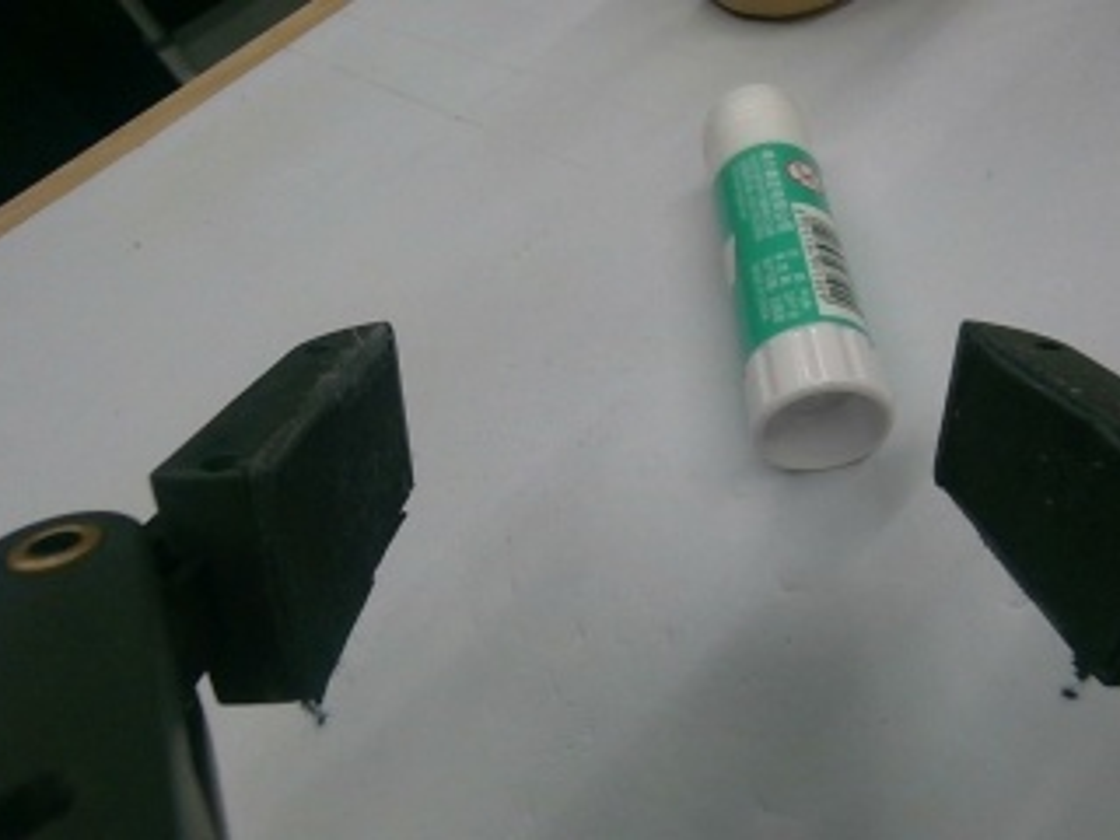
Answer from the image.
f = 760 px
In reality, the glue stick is 0.9 in wide.
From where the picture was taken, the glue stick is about 5.7 in away.
